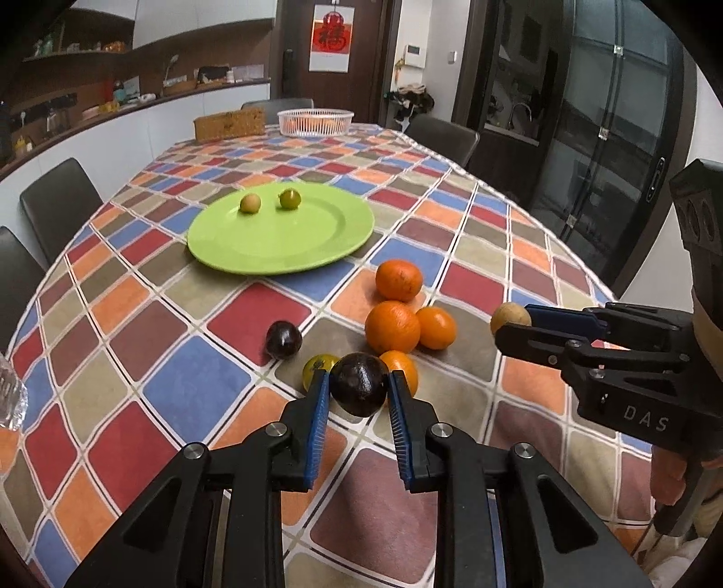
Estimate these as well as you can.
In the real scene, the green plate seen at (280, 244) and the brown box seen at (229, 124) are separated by 78 centimeters, point to point.
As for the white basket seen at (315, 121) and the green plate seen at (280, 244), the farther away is the white basket.
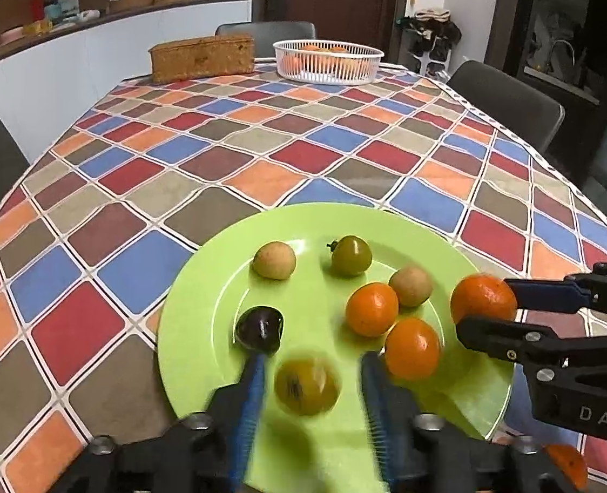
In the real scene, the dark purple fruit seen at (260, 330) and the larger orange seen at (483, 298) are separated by 12 centimeters, point to point.
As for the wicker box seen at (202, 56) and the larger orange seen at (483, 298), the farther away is the wicker box.
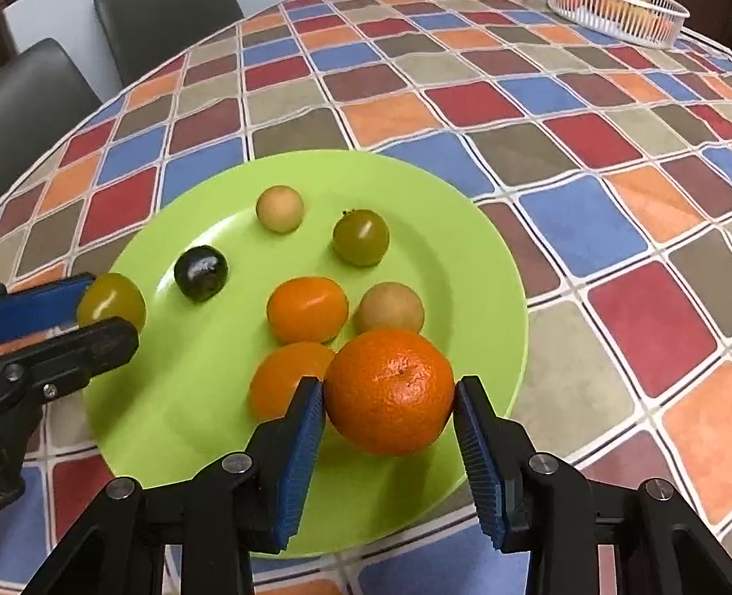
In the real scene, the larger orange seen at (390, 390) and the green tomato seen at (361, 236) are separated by 10 centimeters, point to point.
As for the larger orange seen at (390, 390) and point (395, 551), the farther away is point (395, 551).
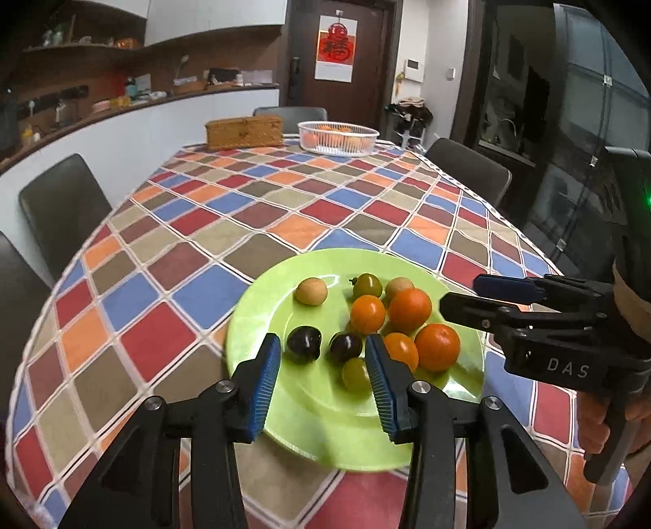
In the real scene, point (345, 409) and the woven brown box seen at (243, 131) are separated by 80 centimeters, point to point.
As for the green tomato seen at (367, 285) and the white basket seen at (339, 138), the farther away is the white basket.
